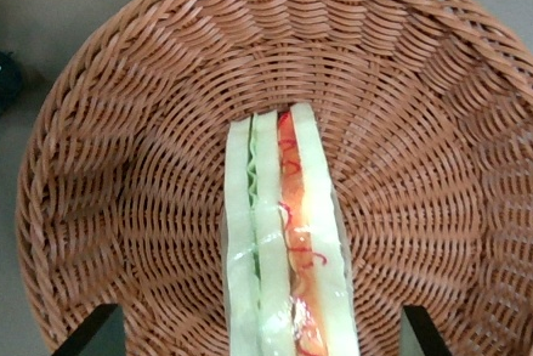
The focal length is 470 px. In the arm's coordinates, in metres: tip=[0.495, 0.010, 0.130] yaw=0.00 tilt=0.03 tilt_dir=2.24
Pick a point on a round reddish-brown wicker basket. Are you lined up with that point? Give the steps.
Round reddish-brown wicker basket: at (480, 170)
Spot straight below the gripper: (272, 280)
Offset right in the picture ≈ 0.114 m
Offset up in the picture ≈ 0.031 m
Picture right, in the arm's axes = (cos(yaw), sin(yaw)) = (cos(0.00), sin(0.00)) = (1.000, 0.000)
Picture up, in the arm's axes = (-sin(yaw), cos(yaw)) = (0.000, 1.000)
Move = offset right · picture right + offset up · picture up = 0.114 · (1.000, 0.000) + 0.031 · (0.000, 1.000) = (0.114, 0.031) m
Goal = tip + move = (0.495, 0.010) + (0.114, 0.031) = (0.609, 0.041) m
Length of the move = √(0.114² + 0.031²) = 0.118 m
Lined up (within 0.02 m)? 0.118 ≥ 0.02, so no
